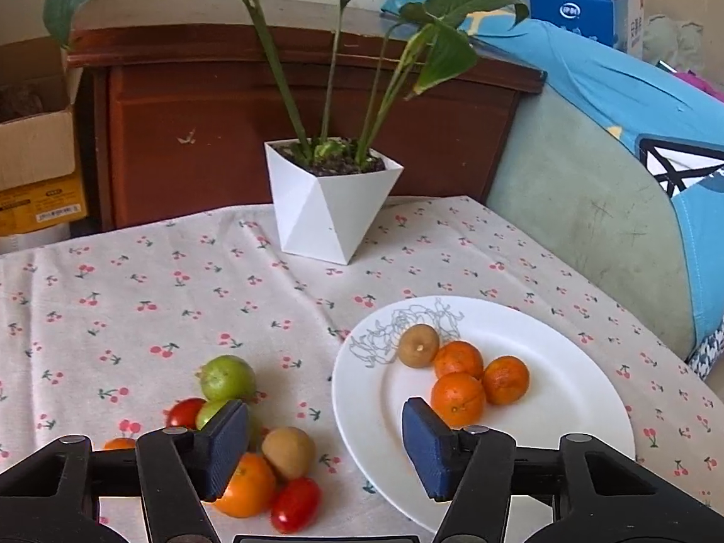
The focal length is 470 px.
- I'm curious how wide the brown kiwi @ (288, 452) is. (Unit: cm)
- about 2.4 cm
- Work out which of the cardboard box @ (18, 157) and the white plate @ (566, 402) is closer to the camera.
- the white plate
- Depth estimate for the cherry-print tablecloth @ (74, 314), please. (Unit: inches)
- about 11.5 in
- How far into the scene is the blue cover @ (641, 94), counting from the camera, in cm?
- about 37.3 cm
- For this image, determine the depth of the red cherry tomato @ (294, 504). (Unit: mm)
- about 201 mm
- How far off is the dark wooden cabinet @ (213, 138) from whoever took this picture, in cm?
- about 37.2 cm
